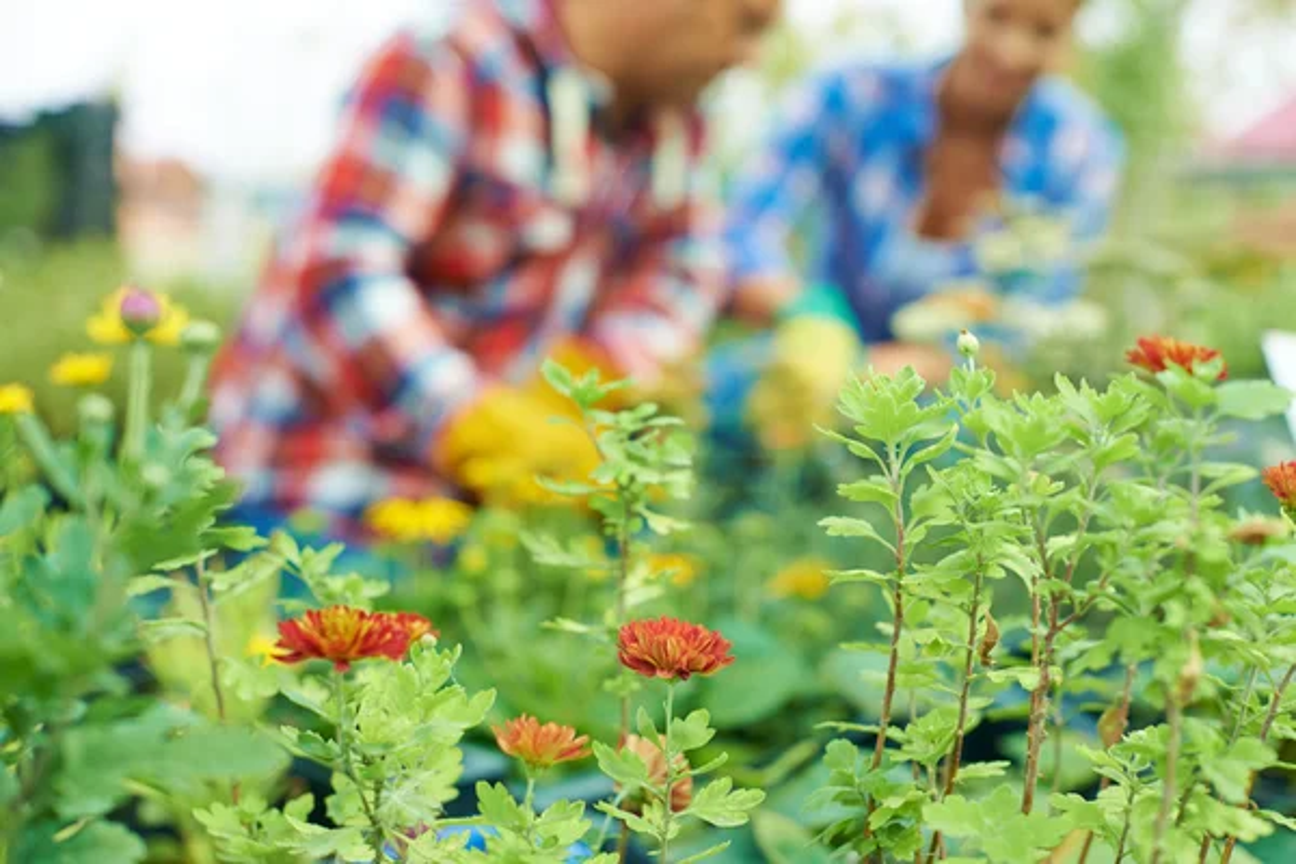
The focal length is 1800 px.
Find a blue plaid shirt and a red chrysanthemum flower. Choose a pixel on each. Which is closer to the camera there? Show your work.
Blue plaid shirt: pixel (882, 186), depth ≈ 211.7 cm
Red chrysanthemum flower: pixel (348, 636), depth ≈ 71.8 cm
Comparison: 71.8 < 211.7
Closer to the camera: red chrysanthemum flower
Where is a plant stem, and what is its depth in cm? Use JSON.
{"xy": [895, 623], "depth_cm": 78.1}
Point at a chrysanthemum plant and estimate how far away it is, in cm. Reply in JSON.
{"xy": [621, 500], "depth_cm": 82.5}
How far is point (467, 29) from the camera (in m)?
1.613
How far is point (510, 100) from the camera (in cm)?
161.8
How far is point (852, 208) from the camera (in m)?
2.160
